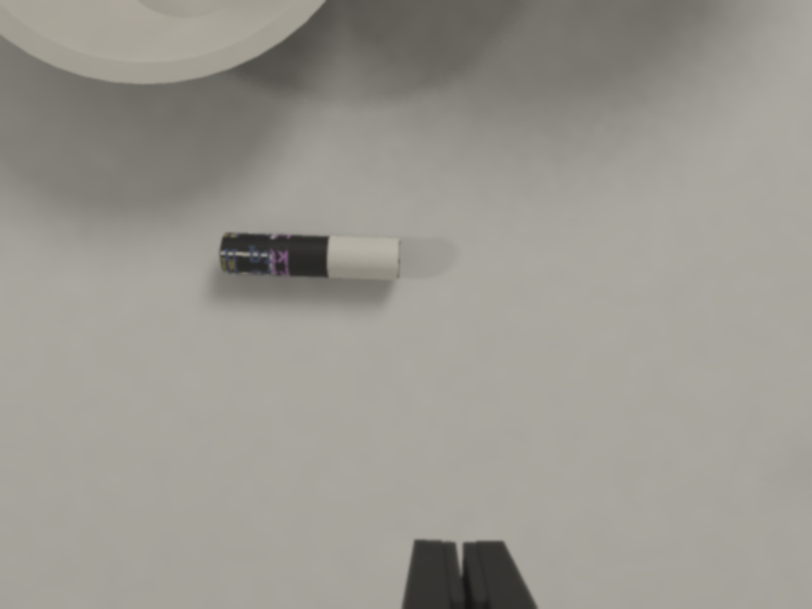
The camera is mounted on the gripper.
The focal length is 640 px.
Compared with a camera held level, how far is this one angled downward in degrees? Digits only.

84

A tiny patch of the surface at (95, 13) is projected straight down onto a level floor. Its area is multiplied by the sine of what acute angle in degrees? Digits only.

48

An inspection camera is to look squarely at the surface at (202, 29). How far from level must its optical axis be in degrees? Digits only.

49

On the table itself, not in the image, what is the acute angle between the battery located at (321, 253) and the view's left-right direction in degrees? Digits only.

2

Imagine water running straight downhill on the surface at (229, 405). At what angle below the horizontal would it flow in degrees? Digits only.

0

